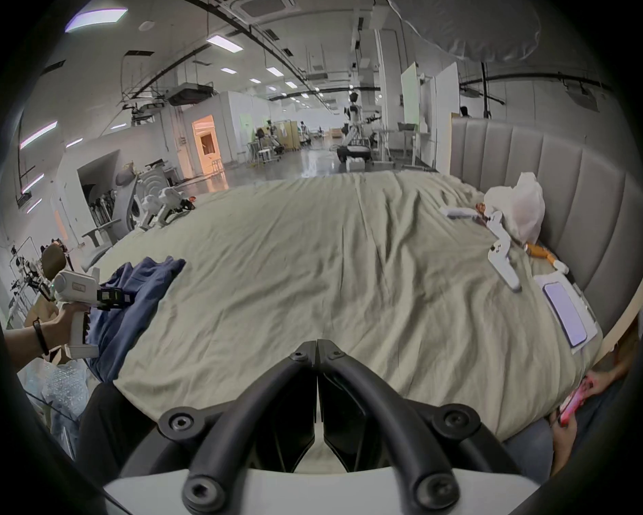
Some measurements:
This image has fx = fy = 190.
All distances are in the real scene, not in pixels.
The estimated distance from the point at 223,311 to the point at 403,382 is 11.8 inches.
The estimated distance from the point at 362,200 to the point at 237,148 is 271.9 inches.
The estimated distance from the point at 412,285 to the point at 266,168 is 197.7 inches.
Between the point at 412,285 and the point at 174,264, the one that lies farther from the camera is the point at 174,264.
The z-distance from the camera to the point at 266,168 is 176.6 inches.
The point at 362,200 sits 25.0 inches from the camera.
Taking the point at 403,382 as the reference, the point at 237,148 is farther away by 216.1 inches.
